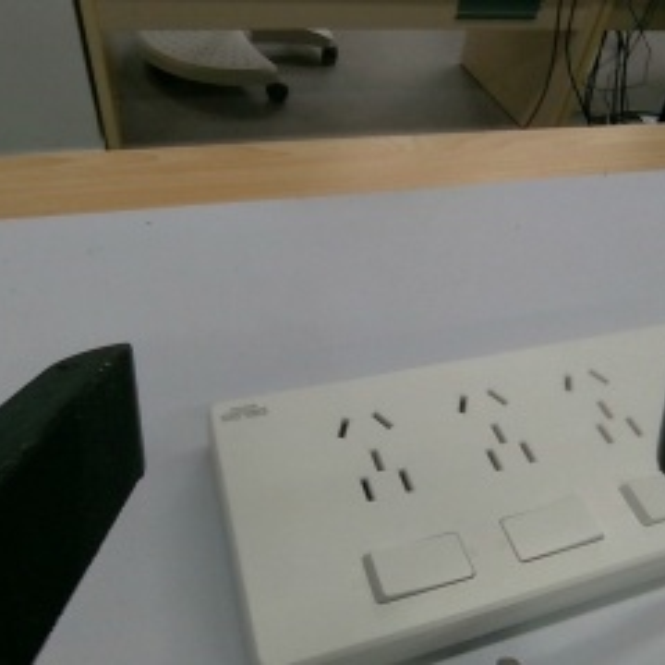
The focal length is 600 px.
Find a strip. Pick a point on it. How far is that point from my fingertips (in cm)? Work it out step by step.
Where the fingertips would meet: at (389, 372), depth ≈ 11.4 cm
Strip: at (469, 486), depth ≈ 18.9 cm
Forward = object depth - fingertip depth = 18.9 - 11.4 = 7.5 cm
Right of the fingertips ≈ 3.2 cm
Down from the fingertips ≈ 4.1 cm
Straight-line distance = sqrt(forward^2 + right^2 + down^2) = sqrt(7.5^2 + 3.2^2 + 4.1^2) = 9.1 cm
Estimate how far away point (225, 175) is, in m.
0.376
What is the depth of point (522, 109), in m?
1.754
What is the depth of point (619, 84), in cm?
169.4
